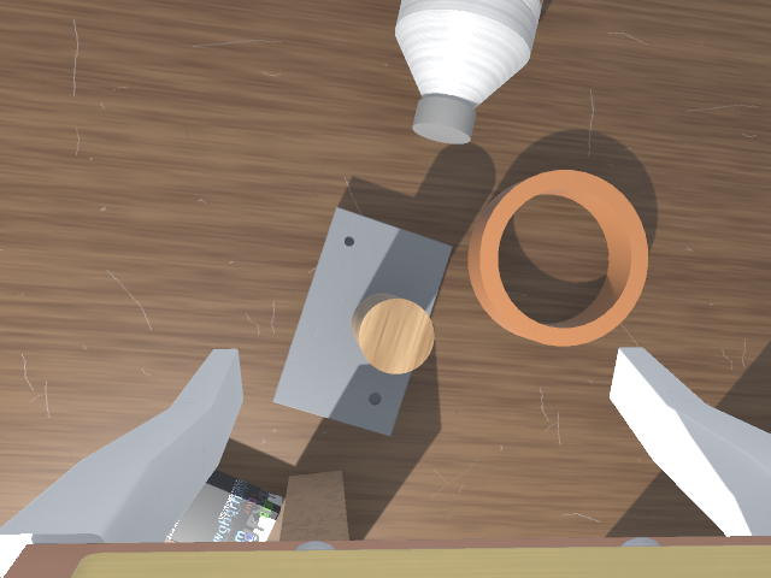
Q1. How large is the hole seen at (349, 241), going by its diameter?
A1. around 0.005 m

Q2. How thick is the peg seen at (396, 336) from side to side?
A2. around 0.033 m

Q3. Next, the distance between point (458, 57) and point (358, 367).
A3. around 0.162 m

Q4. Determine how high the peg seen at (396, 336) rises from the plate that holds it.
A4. around 0.057 m

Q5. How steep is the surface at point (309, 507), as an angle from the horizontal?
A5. around 90 degrees

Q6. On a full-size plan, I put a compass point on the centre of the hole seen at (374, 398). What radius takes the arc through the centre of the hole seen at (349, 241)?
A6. around 0.086 m

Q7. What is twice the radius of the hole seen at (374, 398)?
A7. around 0.007 m

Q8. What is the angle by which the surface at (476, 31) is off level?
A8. around 36 degrees

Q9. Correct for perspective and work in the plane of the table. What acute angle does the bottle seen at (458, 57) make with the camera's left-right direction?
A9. around 77 degrees

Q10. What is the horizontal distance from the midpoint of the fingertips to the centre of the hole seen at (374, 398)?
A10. around 0.049 m

